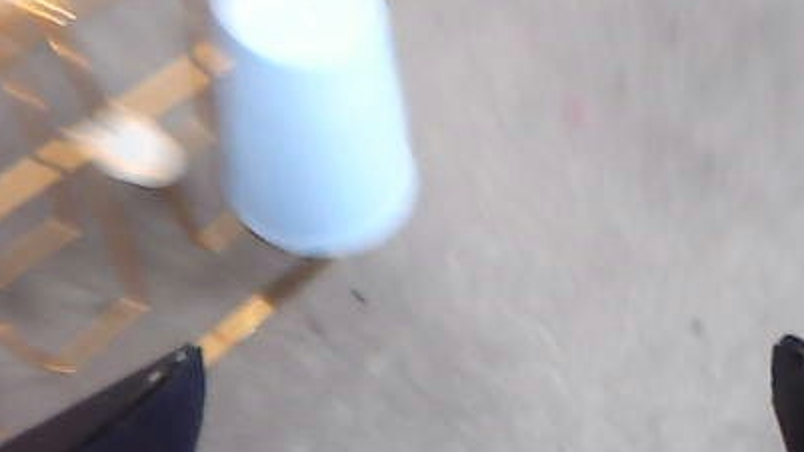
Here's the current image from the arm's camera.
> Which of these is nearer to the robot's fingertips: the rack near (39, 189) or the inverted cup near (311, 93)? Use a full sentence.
If you compare the rack near (39, 189) and the inverted cup near (311, 93), the one nearest the gripper jaws is the inverted cup.
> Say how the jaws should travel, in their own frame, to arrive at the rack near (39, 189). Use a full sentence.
You'd move 0.217 m to the left, 0.082 m down and 0.294 m forward.
